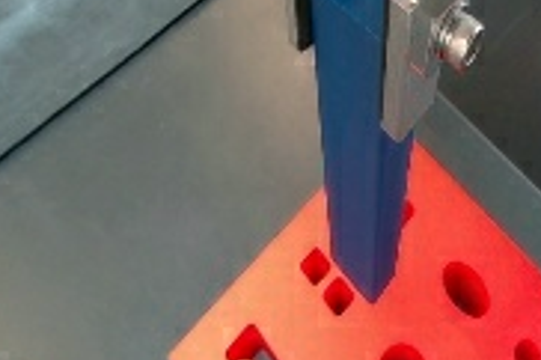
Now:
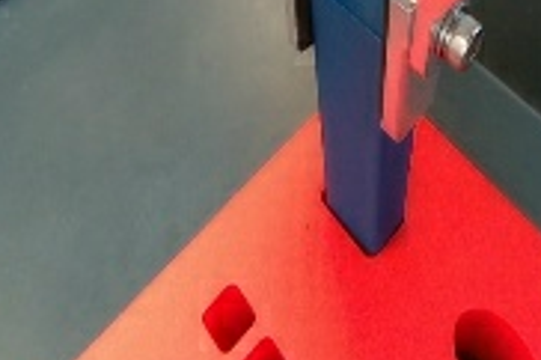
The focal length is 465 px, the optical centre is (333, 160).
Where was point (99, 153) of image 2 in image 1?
[222, 177]
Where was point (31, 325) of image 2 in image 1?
[187, 290]
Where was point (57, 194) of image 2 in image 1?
[195, 204]
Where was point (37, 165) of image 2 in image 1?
[178, 182]
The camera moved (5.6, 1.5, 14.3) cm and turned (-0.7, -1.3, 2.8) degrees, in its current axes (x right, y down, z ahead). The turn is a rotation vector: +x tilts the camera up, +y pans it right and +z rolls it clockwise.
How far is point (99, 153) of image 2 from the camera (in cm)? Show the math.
Same point in image 1: (222, 177)
Lens distortion: small
Without the rotation = (222, 177) rotated by (0.7, 1.3, -2.8) degrees = (234, 176)
Disparity in x = 234 - 99 = 135 px
Pixels from centre = 234 - 333 = -99 px
Depth = (focal length × move right - pixels from centre × move ahead) / disparity = (465 × 5.6 - (-99) × 14.3) / 135 = (2604 - (-1415.7)) / 135 = 4019.7 / 135 = 29.8 cm
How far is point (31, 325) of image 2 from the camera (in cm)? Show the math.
Same point in image 1: (187, 290)
Lens distortion: small, but non-square pixels can throw off triangulation
Depth by eye ≈ 25.5 cm
